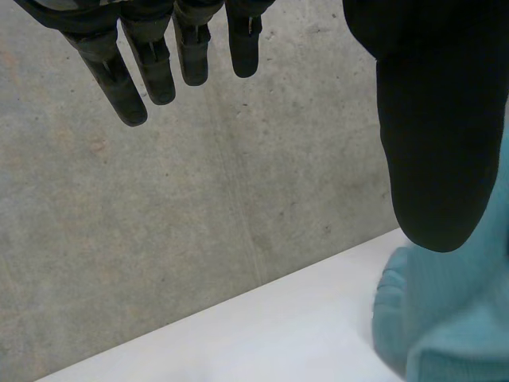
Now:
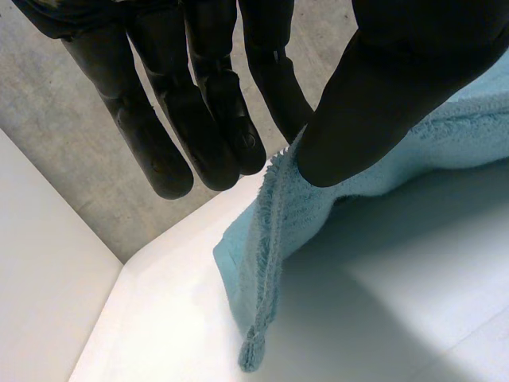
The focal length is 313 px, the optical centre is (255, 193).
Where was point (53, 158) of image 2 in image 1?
out of view
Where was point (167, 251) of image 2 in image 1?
out of view
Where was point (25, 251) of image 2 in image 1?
out of view
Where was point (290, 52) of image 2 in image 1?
[229, 231]
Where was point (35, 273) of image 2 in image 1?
out of view
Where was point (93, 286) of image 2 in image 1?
out of view
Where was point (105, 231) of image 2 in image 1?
out of view
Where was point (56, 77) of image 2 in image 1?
[2, 203]
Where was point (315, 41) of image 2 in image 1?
[252, 227]
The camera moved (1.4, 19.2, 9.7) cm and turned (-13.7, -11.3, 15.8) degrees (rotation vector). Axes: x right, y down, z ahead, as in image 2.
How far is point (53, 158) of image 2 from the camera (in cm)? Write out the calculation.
Match in image 1: out of view, so can't triangulate
Depth by eye ≈ 58.3 cm
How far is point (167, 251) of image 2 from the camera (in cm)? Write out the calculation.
Match in image 1: out of view, so can't triangulate
Depth by eye ≈ 52.7 cm
